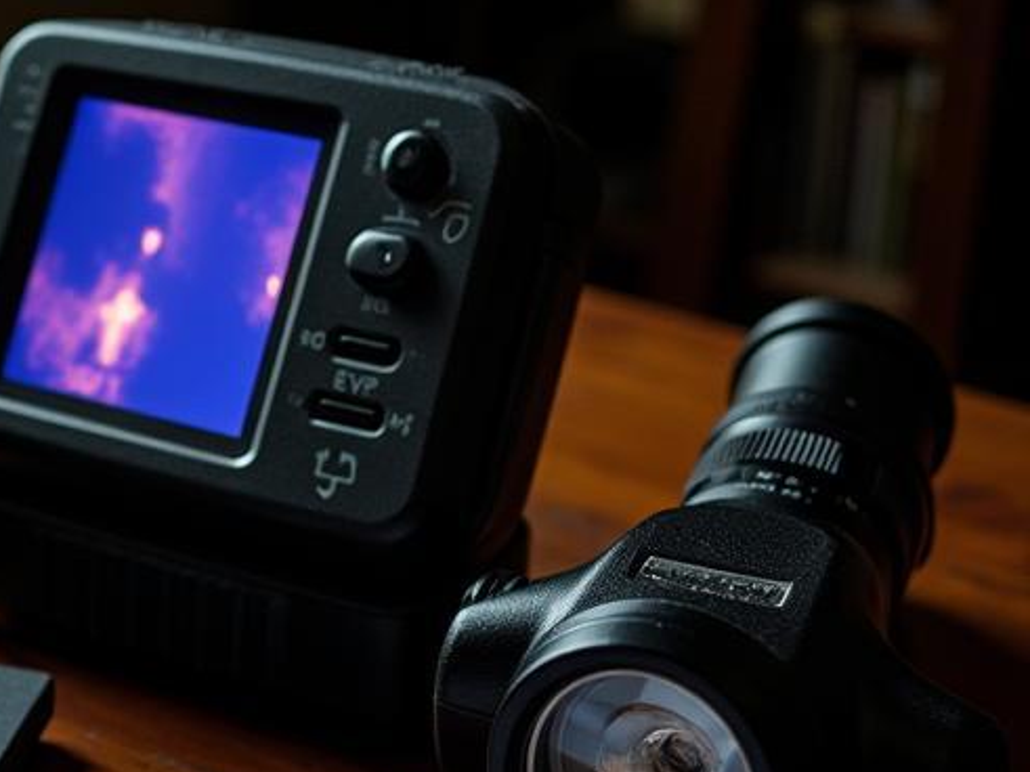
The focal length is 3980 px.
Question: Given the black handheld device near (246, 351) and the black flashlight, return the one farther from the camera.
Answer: black handheld device

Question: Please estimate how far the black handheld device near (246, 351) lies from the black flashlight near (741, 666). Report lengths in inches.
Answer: 7.1

